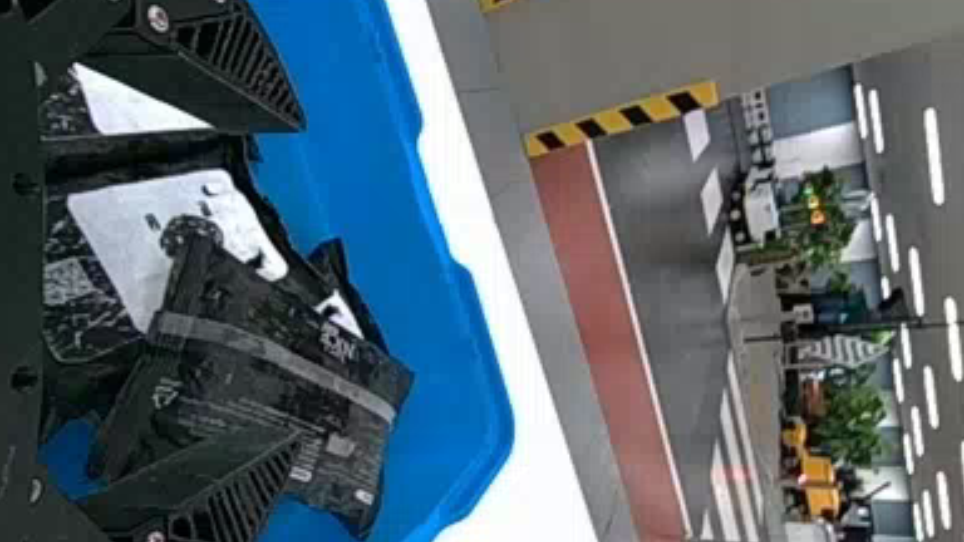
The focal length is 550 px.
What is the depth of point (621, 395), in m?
3.085
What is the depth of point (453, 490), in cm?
29.7
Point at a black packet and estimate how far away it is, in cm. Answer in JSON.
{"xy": [247, 365], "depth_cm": 20.2}
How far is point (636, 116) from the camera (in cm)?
214.9
